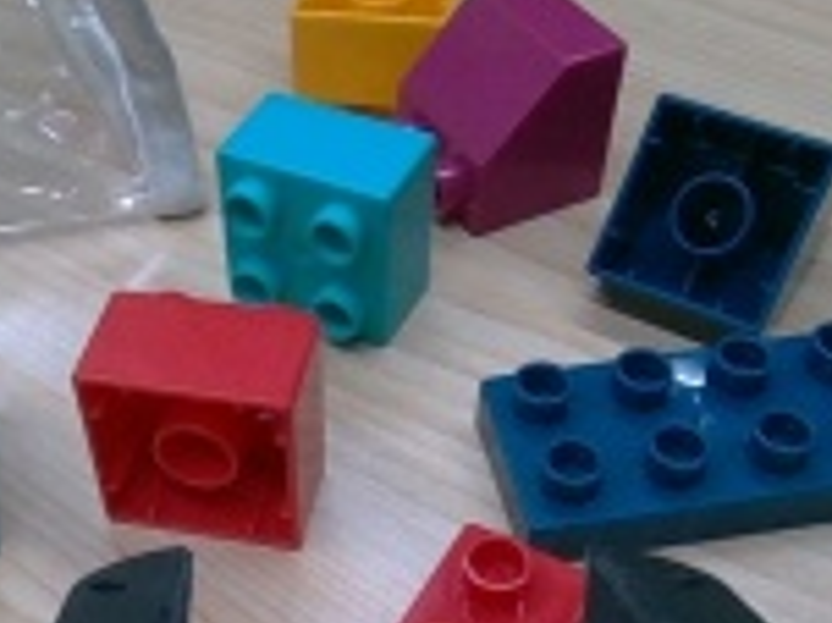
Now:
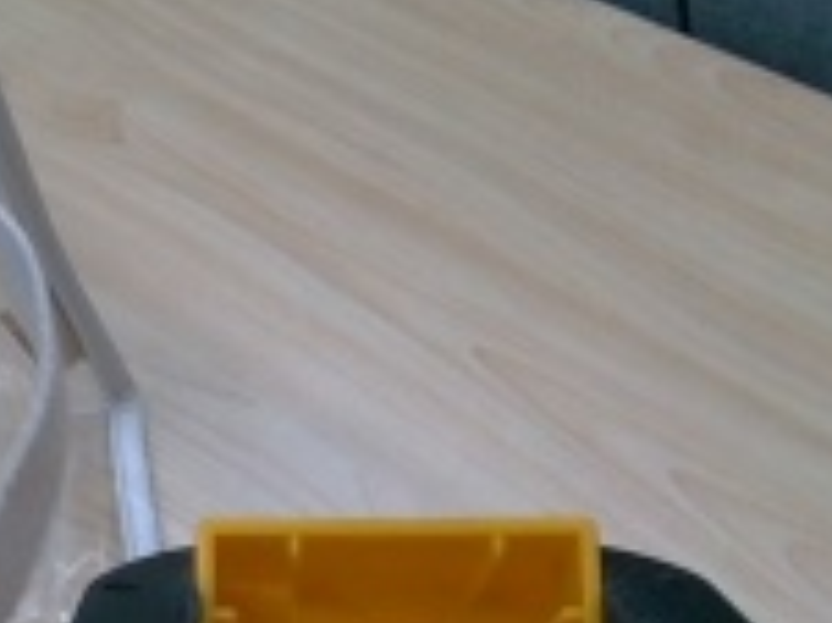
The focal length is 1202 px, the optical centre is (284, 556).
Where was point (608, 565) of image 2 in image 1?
on the gripper
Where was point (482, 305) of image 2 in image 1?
out of view
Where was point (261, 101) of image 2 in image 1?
out of view
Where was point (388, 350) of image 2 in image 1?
out of view
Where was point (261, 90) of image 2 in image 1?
out of view
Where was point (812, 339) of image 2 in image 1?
out of view
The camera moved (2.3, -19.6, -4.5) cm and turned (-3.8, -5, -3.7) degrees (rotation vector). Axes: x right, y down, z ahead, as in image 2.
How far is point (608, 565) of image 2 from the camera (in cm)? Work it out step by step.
Match in image 1: it moves with the camera, so can't triangulate
Depth ≈ 10.1 cm
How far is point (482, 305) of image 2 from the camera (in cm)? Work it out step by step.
Match in image 1: out of view, so can't triangulate
Depth ≈ 39.8 cm
